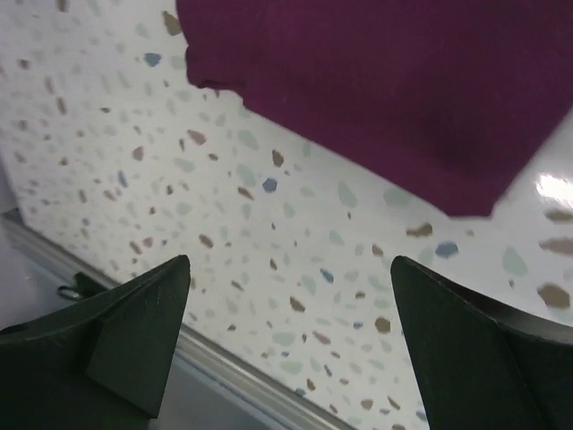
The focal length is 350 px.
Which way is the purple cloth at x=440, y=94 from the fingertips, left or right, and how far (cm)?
right: 7.6 cm
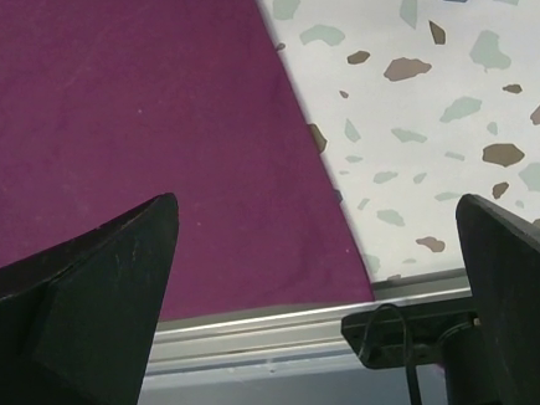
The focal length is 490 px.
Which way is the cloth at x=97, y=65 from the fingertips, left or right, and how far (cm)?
left: 10.7 cm
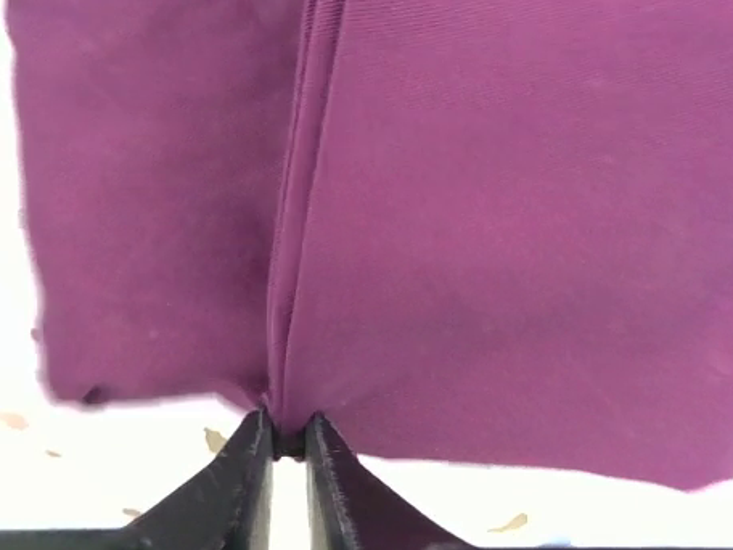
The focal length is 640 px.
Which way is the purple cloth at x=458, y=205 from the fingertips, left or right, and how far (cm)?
right: 4.9 cm
